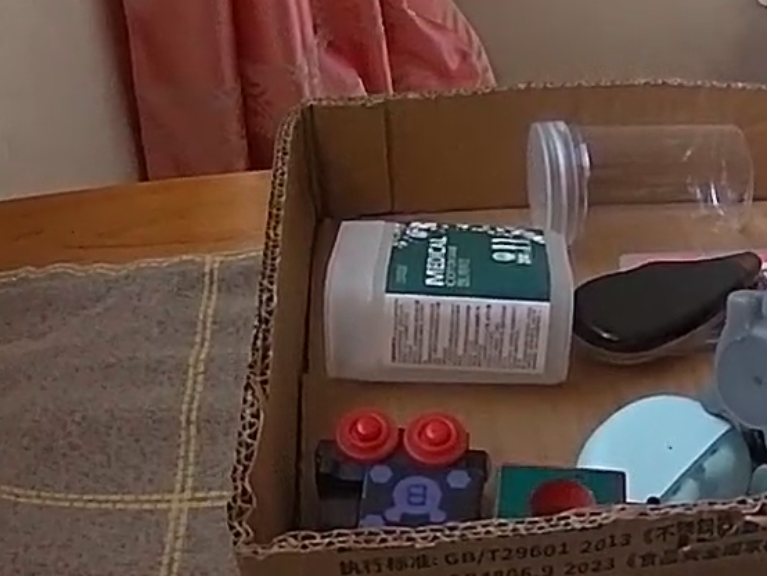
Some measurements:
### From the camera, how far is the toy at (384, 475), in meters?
0.305 meters.

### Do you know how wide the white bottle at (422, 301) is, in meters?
0.081 meters.

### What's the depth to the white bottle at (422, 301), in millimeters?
338 millimeters.

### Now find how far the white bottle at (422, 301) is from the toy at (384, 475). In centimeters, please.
6.5 centimeters.

